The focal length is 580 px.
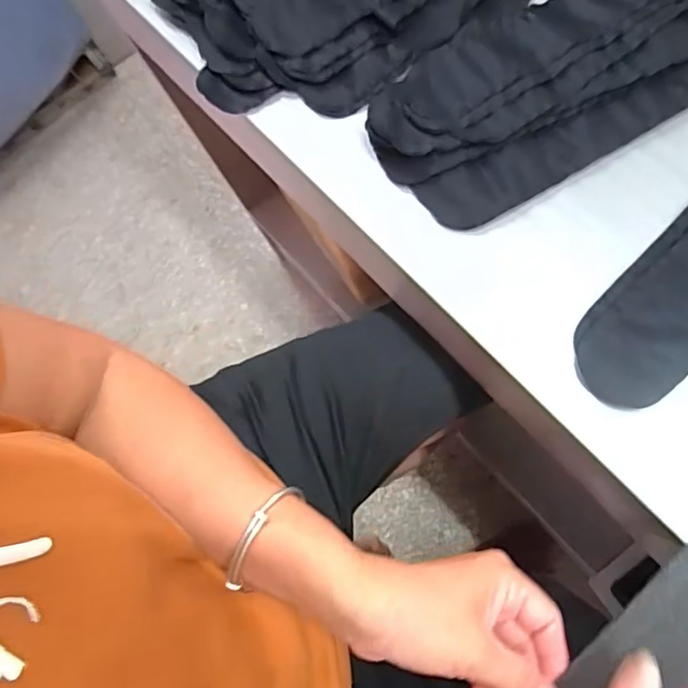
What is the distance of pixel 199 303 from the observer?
1.280 m

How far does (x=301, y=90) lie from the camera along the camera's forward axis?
1.583 ft

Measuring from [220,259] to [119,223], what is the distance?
8.91 inches

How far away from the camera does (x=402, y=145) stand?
1.403 feet

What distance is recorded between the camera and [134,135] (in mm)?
1406

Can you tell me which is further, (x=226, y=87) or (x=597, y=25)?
(x=226, y=87)

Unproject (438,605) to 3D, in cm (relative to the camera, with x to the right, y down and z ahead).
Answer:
(5.2, 13.7, 30.7)

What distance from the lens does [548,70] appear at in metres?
0.428

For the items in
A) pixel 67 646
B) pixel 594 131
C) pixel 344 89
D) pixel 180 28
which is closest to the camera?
pixel 67 646

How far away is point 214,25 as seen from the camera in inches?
19.83

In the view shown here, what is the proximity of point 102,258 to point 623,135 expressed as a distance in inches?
44.03

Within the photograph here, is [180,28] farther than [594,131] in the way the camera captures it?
Yes

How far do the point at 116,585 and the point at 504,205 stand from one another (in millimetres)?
338

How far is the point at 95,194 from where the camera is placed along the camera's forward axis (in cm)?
136.1

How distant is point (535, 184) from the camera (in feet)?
1.388

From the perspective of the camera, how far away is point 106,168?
1.387 m

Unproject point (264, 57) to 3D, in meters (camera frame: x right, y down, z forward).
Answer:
(-0.061, -0.237, 0.485)

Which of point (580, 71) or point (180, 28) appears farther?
point (180, 28)

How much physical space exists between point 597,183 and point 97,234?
1.130m

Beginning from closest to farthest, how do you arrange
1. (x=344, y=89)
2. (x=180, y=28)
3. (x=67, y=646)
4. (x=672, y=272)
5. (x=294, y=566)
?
(x=67, y=646) < (x=294, y=566) < (x=672, y=272) < (x=344, y=89) < (x=180, y=28)

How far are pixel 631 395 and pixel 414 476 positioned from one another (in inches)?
30.47

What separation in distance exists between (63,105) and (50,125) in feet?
0.180

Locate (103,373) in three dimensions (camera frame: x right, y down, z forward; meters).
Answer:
(-0.137, 0.016, 0.368)
